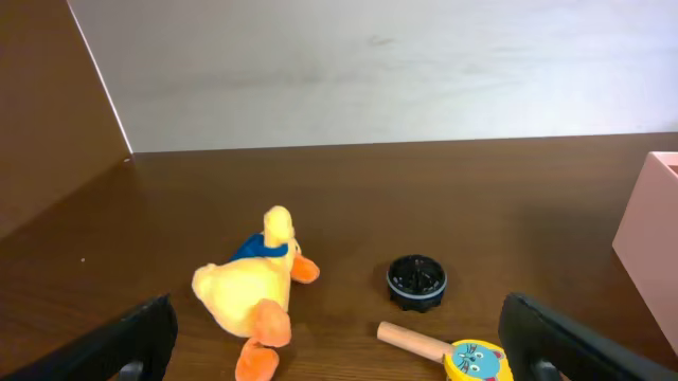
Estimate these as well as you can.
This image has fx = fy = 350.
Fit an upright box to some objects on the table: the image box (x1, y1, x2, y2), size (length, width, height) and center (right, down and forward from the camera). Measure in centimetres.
black round plastic container: [387, 255, 447, 313], [5.0, 4.8, 2.2], [6.9, 8.7, 31.0] cm

